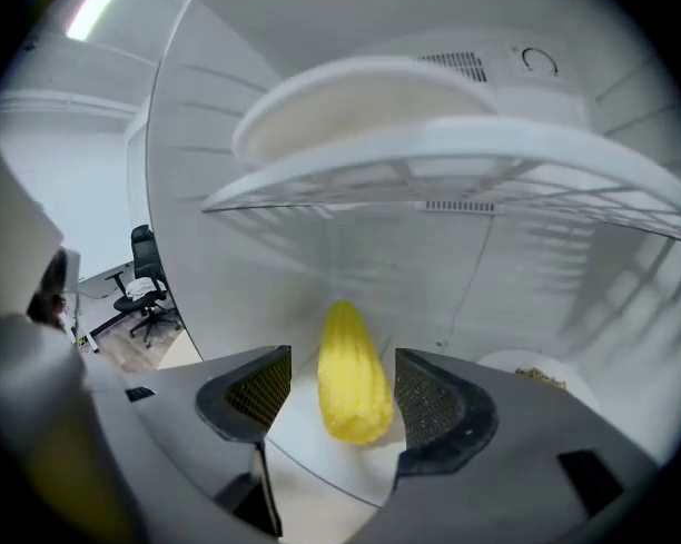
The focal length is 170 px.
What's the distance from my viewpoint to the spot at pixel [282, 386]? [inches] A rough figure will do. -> 3
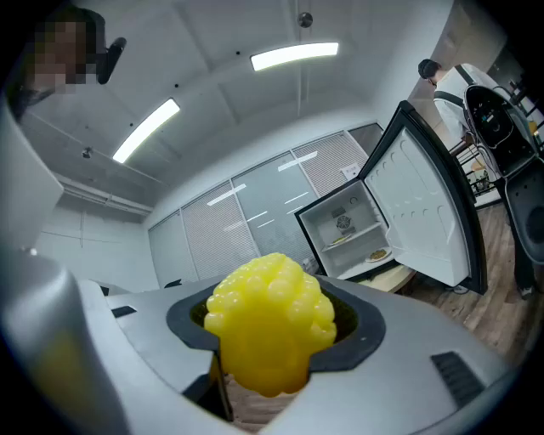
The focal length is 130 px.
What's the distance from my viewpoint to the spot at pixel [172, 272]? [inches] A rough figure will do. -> 74
